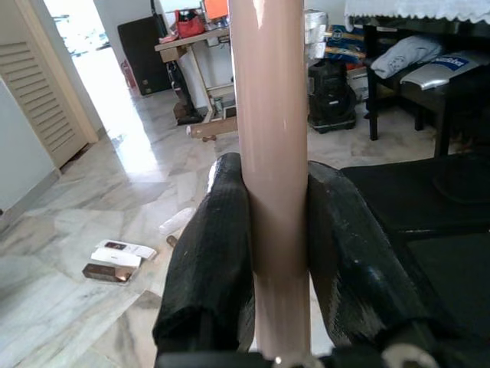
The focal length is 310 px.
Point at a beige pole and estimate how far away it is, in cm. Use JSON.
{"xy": [268, 27], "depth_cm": 7.0}
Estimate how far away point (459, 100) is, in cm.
97.1
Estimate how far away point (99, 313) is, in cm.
109.2
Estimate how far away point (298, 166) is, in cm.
7.8
